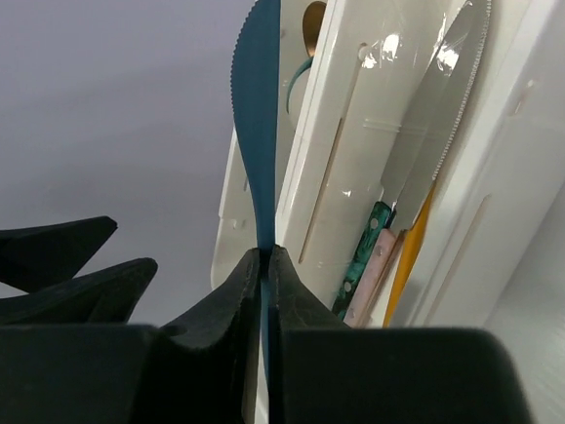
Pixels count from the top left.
[request] Is the silver blade near (438, 107) less than 14 inches away from where the picture was taken?
[reply] yes
[request] Is the trays near (350, 156) less than 20 inches away from where the picture was taken?
[reply] yes
[request] Is the teal serrated knife near (258, 117) less than 2 inches away from where the picture was taken?
[reply] no
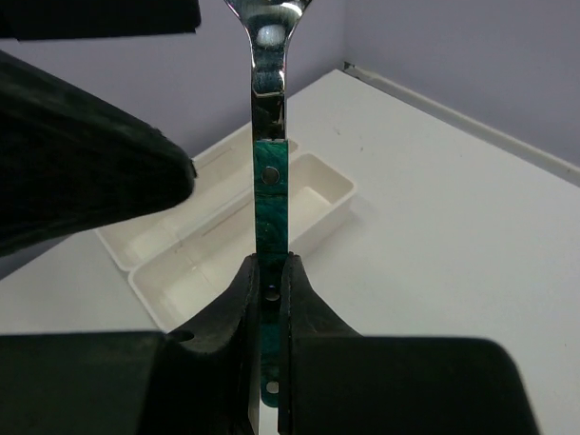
[request] Is the teal-handled spoon near (269, 191) less than 4 inches away from where the picture was taken?
[reply] no
[request] Is the dark blurred mass near (68, 167) less than 1.4 inches away from where the picture was taken?
[reply] no
[request] Is the white bench near (458, 242) less than 7 inches away from where the picture was taken?
[reply] no
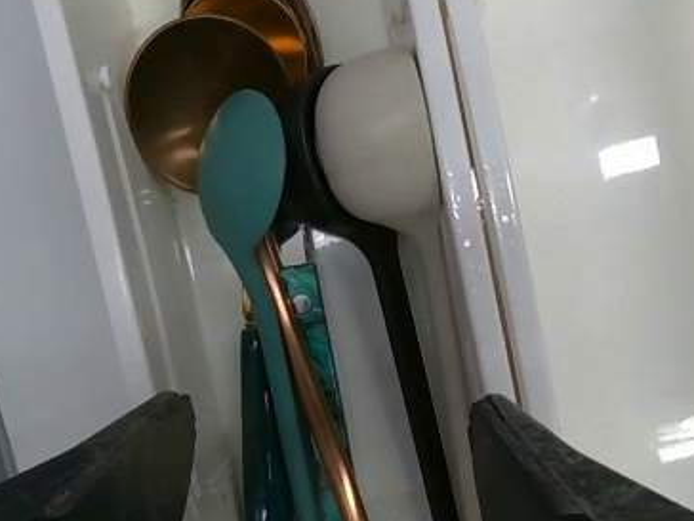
[request] Is the black handle near (405, 359) less than 15 inches away from where the picture was taken?
[reply] yes
[request] Is the spot at pixel (229, 327) less than 20 inches away from where the picture was taken?
[reply] yes
[request] Is the spot at pixel (483, 176) less than 20 inches away from where the picture was taken?
[reply] yes
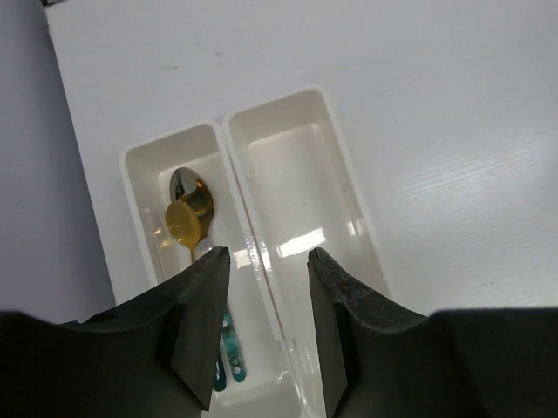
[request] Is the gold spoon near (185, 220) less than 26 inches away from where the picture was taken?
[reply] yes
[request] Is the spot at pixel (191, 395) less than 2 inches away from where the picture was taken?
[reply] no
[request] Is the spot at pixel (141, 128) less than 7 inches away from where the picture was taken?
[reply] no
